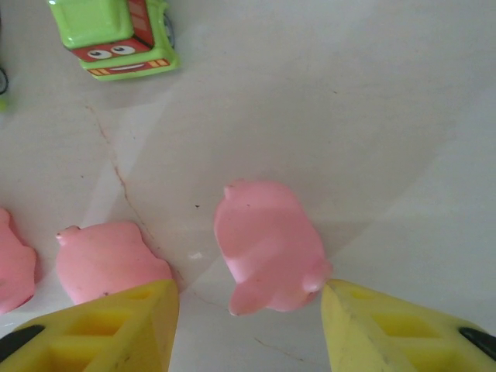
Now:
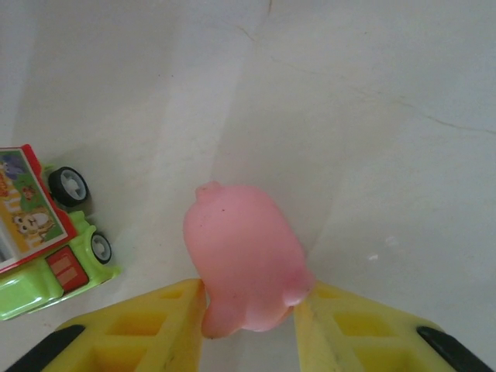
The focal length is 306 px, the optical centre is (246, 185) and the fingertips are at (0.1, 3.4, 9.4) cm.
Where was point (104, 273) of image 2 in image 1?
[167, 51]
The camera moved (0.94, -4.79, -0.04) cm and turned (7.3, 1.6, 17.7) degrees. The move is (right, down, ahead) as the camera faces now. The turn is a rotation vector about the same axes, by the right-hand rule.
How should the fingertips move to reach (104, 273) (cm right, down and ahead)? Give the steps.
Same point in image 1: (167, 51)
Lens distortion: small
Corrected for the turn = (167, 51) rotated by (-7.3, -1.6, -17.7) degrees = (131, 124)
Parallax in y = 124 − 273 = -149 px
Pixels from centre = 124 − 185 = -61 px
Depth = (focal length × move down − pixels from centre × move ahead) ÷ parallax = (306 × (-4.79) − (-61) × (-0.04)) ÷ (-149) = (-1465.74 − 2.44) ÷ (-149) = -1468.18 ÷ (-149) = 9.9 cm
Right of the camera = (x − centre x) × depth ÷ focal length = (104 − 246) × 9.9 ÷ 306 = -4.6 cm
Down from the camera = (y − centre y) × depth ÷ focal length = (273 − 185) × 9.9 ÷ 306 = 2.8 cm
Offset = (right, down, depth) − fingertips = (-4.6, 2.8, 9.9) − (0.1, 3.4, 9.4) = (-4.7, -0.6, 0.5) cm
Between the fingers? maybe
